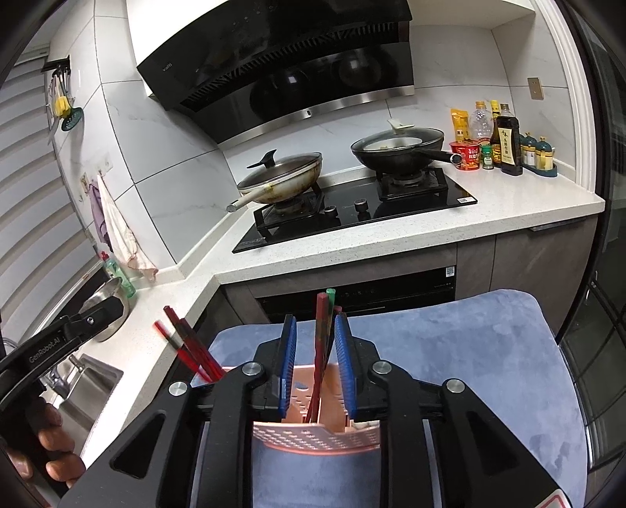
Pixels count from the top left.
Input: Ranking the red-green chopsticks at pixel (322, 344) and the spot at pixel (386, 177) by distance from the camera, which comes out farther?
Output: The spot at pixel (386, 177).
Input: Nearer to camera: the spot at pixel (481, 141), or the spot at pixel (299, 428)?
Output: The spot at pixel (299, 428).
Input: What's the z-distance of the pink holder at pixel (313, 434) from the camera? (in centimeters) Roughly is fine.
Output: About 19 centimeters.
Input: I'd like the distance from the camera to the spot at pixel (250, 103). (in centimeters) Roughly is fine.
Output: About 78 centimeters.
